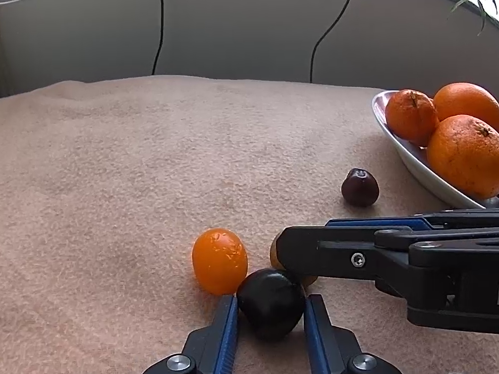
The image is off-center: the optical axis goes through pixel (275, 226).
- Write the position of the dark plum relative to the camera as x, y, z, in mm, using the axes x right, y up, z backward.
= (0, -30, -113)
